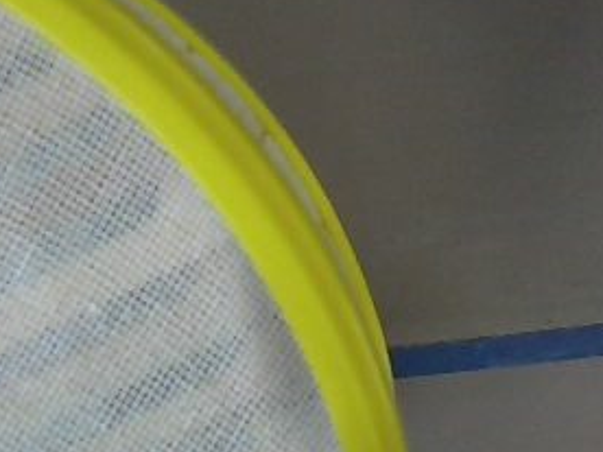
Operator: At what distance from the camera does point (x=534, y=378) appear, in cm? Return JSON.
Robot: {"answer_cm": 31.0}
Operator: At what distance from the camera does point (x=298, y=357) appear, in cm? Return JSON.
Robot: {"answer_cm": 16.4}
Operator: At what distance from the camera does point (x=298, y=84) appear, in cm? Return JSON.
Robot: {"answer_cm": 29.7}
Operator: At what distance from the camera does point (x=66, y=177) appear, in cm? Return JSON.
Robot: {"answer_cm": 16.0}
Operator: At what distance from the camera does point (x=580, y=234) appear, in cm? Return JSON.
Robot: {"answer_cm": 30.3}
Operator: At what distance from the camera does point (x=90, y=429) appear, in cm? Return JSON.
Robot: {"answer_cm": 17.2}
